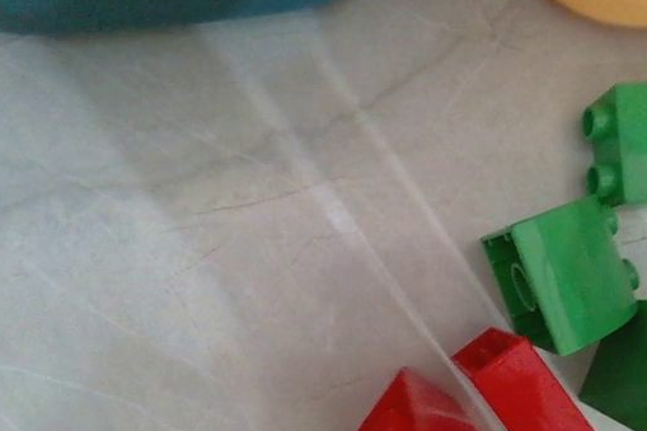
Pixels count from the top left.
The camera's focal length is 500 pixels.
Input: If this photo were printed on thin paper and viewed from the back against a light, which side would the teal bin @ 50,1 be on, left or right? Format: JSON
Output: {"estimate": "right"}
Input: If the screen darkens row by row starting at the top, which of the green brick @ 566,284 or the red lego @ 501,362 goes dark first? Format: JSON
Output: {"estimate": "the green brick"}
